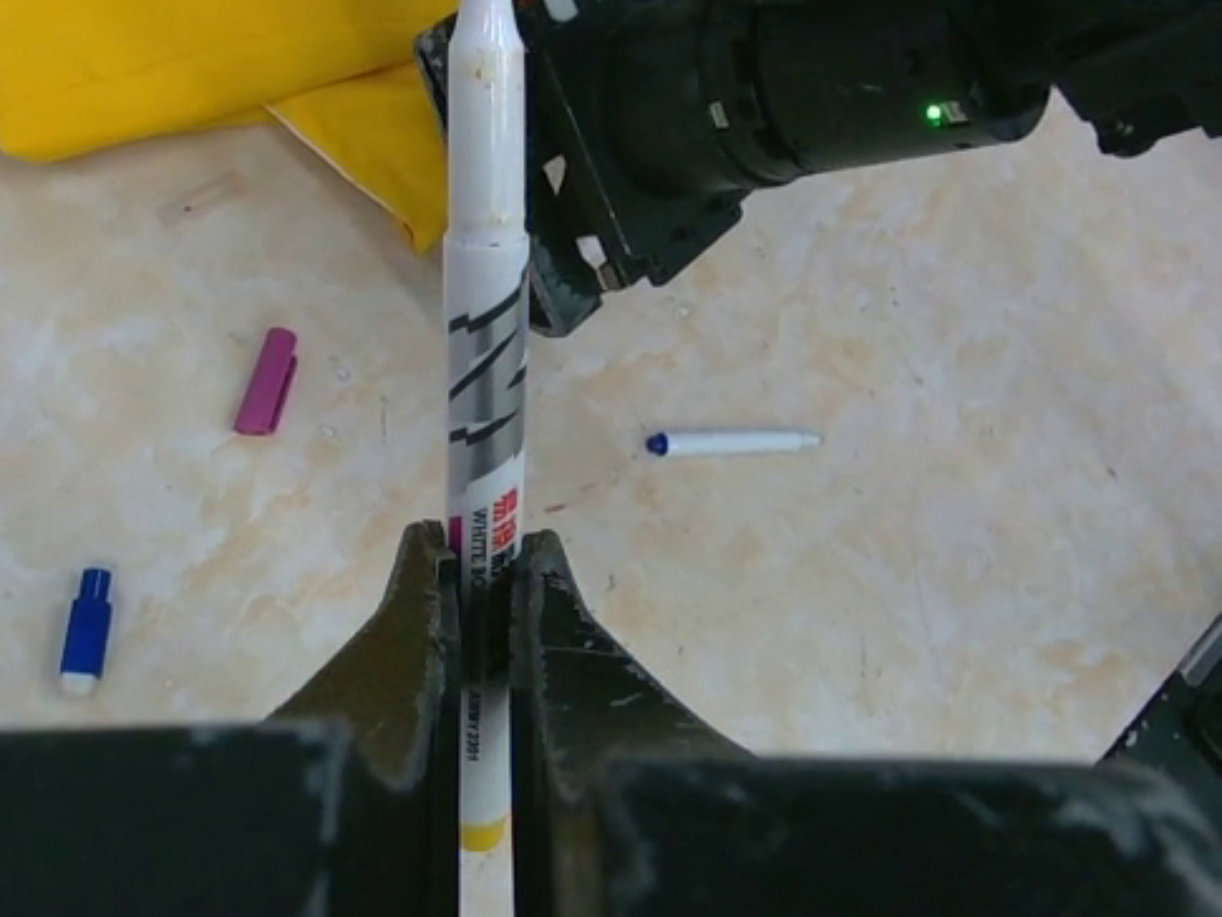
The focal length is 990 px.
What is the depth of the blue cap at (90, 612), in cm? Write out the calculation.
Actual size ≈ 3.8 cm
Edge pixels: (77, 691), (98, 567)
Size in pixels = √((98 - 77)² + (691 - 567)²) = 126 px
Depth = focal length × actual size / size in pixels = 990 × 3.8 / 126 = 29.9 cm
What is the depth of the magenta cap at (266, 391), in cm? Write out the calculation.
Actual size ≈ 4.1 cm
Edge pixels: (253, 433), (288, 328)
Size in pixels = √((288 - 253)² + (433 - 328)²) = 111 px
Depth = focal length × actual size / size in pixels = 990 × 4.1 / 111 = 36.6 cm
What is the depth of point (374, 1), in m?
0.367
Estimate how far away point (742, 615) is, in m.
0.393
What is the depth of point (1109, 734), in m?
0.433
